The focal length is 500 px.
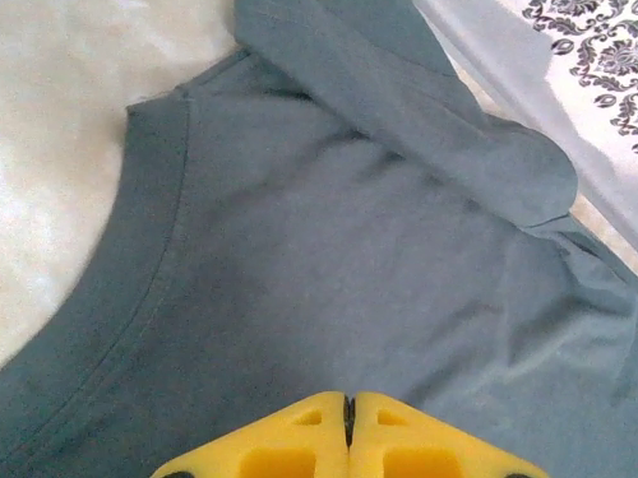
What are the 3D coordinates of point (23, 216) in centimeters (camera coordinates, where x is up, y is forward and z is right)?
(0.8, 19.1, -11.0)

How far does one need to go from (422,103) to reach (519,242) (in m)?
0.13

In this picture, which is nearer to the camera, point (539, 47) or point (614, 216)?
point (539, 47)

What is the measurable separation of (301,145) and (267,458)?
206 mm

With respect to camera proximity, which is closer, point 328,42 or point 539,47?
point 328,42

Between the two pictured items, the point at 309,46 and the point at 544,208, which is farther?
the point at 544,208

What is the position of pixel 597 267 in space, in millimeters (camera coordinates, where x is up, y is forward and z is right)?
(-21, 367, 210)

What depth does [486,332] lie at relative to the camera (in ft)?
1.04

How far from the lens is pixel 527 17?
332 millimetres

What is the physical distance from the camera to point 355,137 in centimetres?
28.2

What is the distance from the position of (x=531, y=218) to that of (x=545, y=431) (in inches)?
5.81

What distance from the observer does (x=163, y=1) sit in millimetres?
232

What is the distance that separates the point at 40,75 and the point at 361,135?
6.24 inches

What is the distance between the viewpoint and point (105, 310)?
7.90 inches

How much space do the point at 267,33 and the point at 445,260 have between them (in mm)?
166

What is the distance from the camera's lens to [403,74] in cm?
30.3

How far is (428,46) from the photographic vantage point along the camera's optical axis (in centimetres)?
31.5

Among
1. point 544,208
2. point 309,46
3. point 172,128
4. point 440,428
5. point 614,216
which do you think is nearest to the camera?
point 440,428

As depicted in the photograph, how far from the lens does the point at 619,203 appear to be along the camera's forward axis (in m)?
0.45

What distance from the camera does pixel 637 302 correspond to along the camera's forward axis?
14.88 inches

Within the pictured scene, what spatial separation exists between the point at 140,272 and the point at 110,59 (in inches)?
3.59

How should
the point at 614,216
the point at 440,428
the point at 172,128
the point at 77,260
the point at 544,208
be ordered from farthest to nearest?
the point at 614,216 → the point at 544,208 → the point at 172,128 → the point at 77,260 → the point at 440,428

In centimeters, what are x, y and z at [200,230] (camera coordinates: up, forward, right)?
(0.4, 22.7, -5.2)
